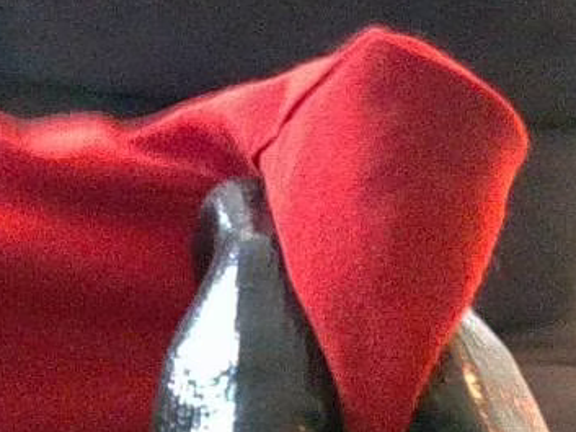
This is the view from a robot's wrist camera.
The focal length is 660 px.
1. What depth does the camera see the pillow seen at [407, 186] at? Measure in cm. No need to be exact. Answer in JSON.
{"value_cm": 6}
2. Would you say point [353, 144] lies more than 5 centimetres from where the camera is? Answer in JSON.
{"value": true}
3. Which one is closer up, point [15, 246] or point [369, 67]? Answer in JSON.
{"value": "point [369, 67]"}
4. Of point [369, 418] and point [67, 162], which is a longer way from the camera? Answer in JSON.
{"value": "point [67, 162]"}
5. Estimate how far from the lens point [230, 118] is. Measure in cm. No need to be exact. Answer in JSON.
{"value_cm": 10}
